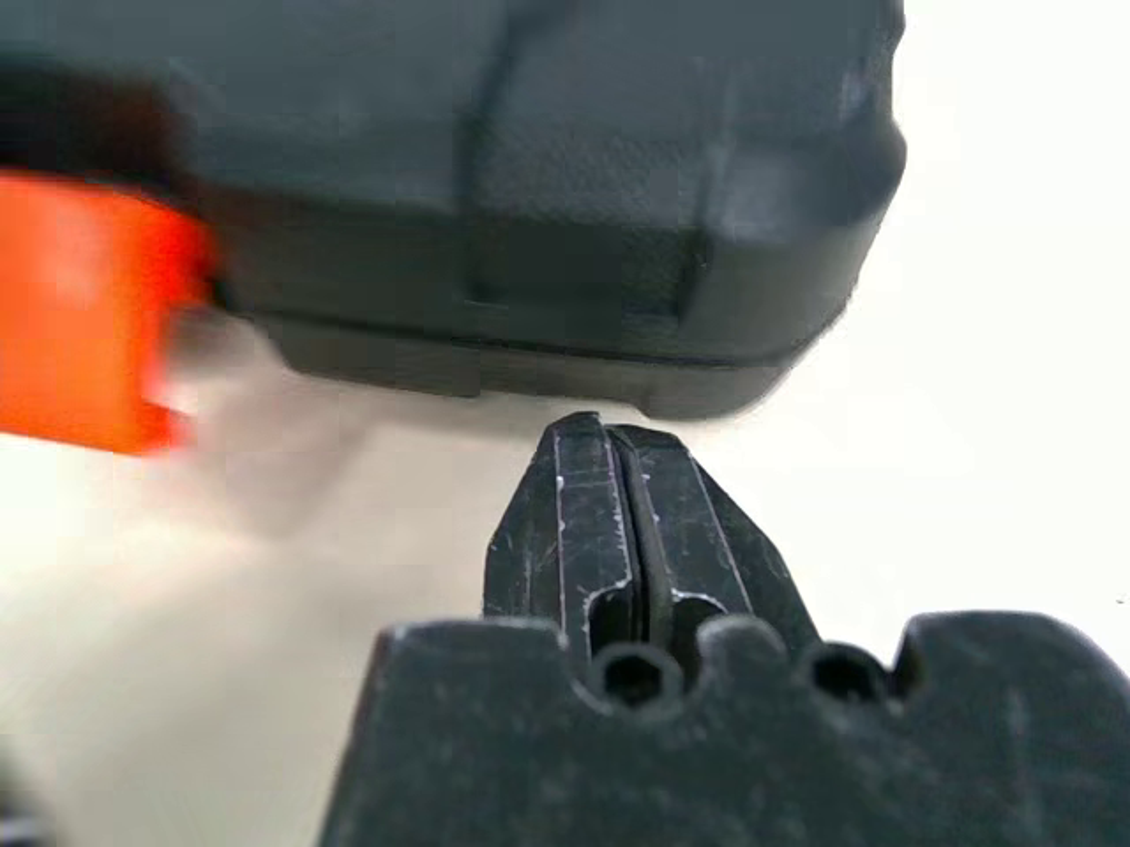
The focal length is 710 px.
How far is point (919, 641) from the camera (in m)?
0.053
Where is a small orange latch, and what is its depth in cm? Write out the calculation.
Position in the image: (99, 260)
Endpoints: (68, 441), (110, 189)
Span in the image = sqrt((110 - 68)^2 + (441 - 189)^2) = 255 px
Physical span: about 3.3 cm
Distance from the camera = focal length * physical span / span in the image = 710 * 3.3 / 255 = 9.2 cm
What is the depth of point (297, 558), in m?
0.125
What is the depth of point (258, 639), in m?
0.119
